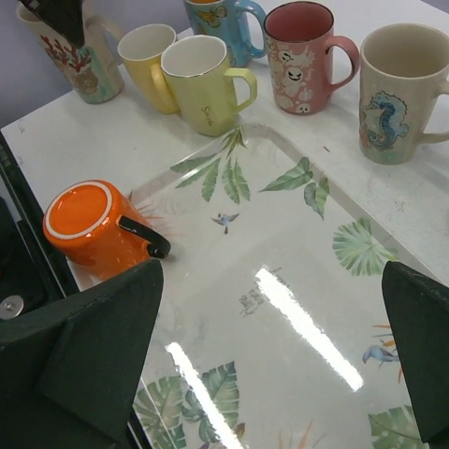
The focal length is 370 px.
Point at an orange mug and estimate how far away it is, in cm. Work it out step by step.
Location: (91, 224)
Endpoints: (74, 262), (131, 205)
Apparent size = √((131 − 74)² + (262 − 205)²) = 81 px
Physical size ≈ 8.3 cm
Depth = focal length × physical size ÷ apparent size = 370 × 8.3 ÷ 81 = 37.9 cm
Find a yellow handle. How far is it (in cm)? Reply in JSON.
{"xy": [160, 81], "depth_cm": 47.8}
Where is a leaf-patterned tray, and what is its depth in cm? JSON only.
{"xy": [272, 351], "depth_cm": 36.0}
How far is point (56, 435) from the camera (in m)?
0.080
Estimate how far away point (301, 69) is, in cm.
46.4
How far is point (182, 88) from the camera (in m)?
0.448
